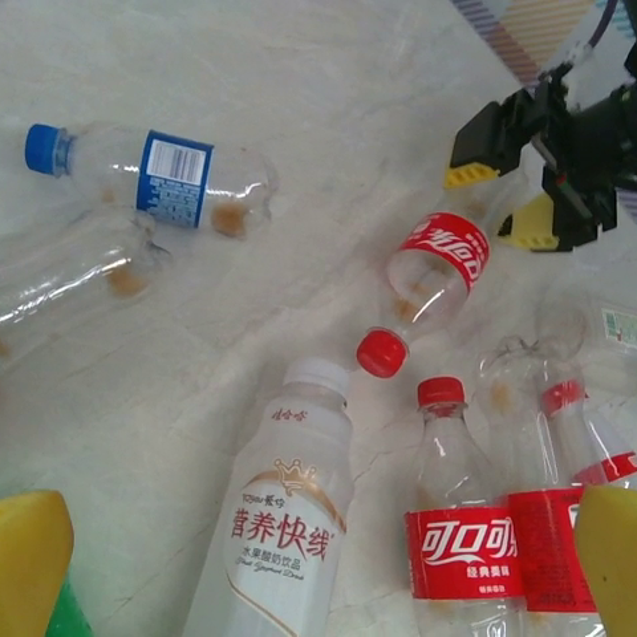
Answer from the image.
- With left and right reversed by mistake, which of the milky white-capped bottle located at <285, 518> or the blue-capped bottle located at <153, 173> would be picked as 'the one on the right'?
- The blue-capped bottle.
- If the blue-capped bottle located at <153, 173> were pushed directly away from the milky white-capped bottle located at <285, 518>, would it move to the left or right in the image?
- Left.
